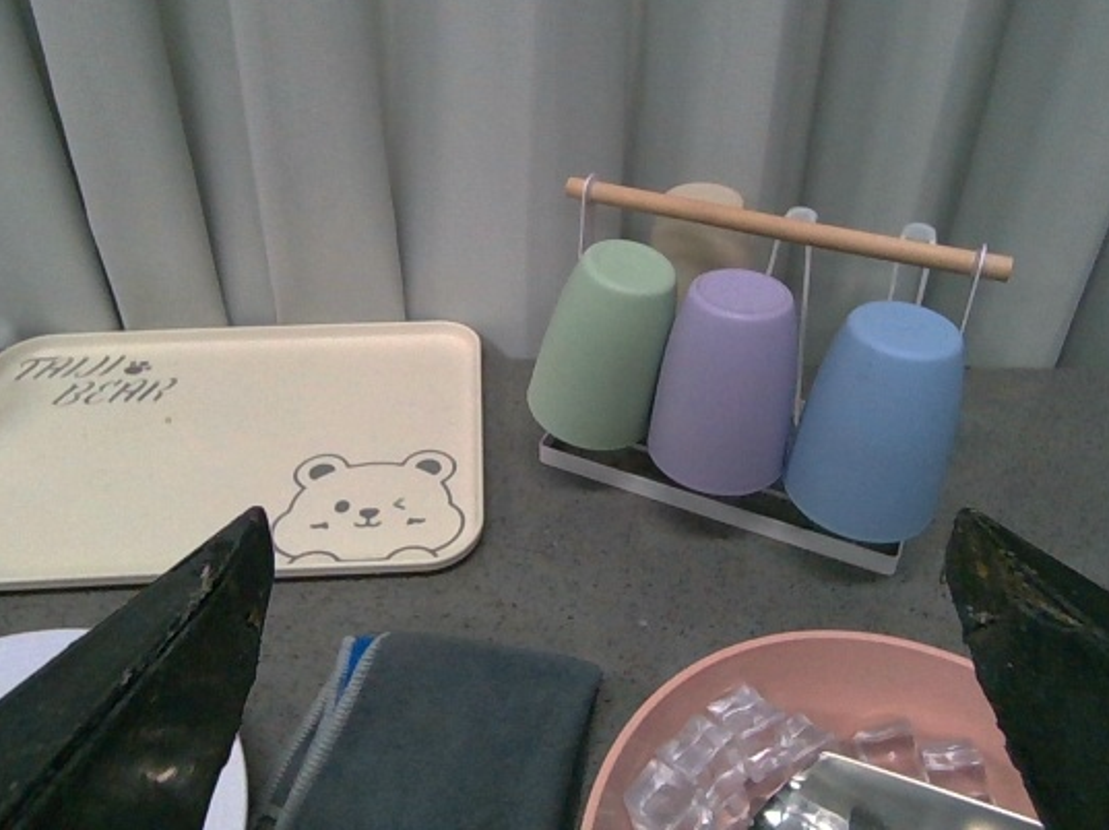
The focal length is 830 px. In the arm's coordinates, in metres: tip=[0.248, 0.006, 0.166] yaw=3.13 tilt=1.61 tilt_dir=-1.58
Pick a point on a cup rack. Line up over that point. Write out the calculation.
Cup rack: pixel (806, 228)
Where the gripper would land: below the picture
Error right in the picture ≈ 0.146 m
Error up in the picture ≈ 0.363 m
Picture right, in the arm's axes = (cos(yaw), sin(yaw)) = (cos(3.13), sin(3.13)) = (-1.000, 0.012)
Picture up, in the arm's axes = (-sin(yaw), cos(yaw)) = (-0.012, -1.000)
Move = error right × picture right + error up × picture up = 0.146 × (-1.000, 0.012) + 0.363 × (-0.012, -1.000) = (-0.150, -0.361) m
Target = tip + move = (0.248, 0.006) + (-0.150, -0.361) = (0.098, -0.355) m
Distance to move = √((-0.150)² + (-0.361)²) = 0.391 m
Lined up before the move (within 0.02 m)? 0.391 ≥ 0.02, so no
